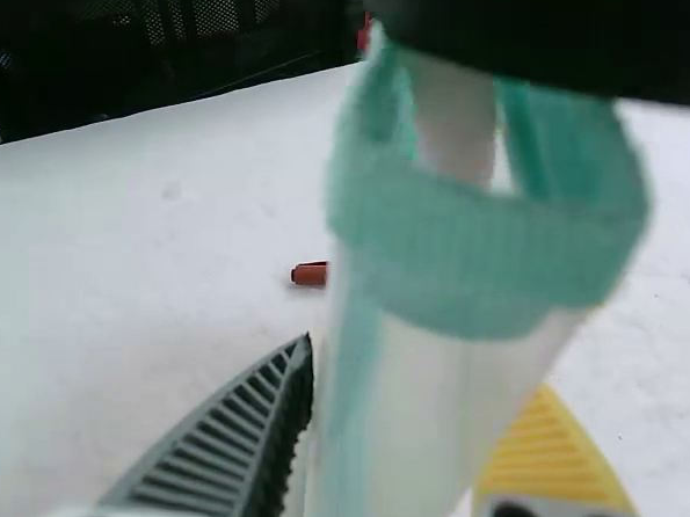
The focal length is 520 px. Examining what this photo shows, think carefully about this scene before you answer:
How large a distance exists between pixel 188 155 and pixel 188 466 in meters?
0.357

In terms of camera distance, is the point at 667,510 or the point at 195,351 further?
the point at 195,351

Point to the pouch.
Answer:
(484,264)

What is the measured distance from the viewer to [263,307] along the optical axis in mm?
308

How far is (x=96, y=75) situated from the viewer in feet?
1.751

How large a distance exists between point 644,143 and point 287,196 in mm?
285

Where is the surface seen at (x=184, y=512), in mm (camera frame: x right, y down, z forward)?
(-24, 38, 78)

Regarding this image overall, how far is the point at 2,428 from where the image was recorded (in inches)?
10.20

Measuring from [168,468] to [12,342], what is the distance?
10.23 inches

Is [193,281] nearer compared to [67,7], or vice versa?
[193,281]

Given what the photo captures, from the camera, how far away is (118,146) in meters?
0.419

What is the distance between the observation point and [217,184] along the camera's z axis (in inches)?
15.22

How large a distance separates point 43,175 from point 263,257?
0.195 meters

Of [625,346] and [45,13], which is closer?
[625,346]

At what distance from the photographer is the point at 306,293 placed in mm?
314

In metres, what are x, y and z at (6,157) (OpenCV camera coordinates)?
(-0.266, -0.080, 0.411)

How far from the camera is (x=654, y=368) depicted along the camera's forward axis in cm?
27.6

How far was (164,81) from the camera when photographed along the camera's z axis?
558 millimetres
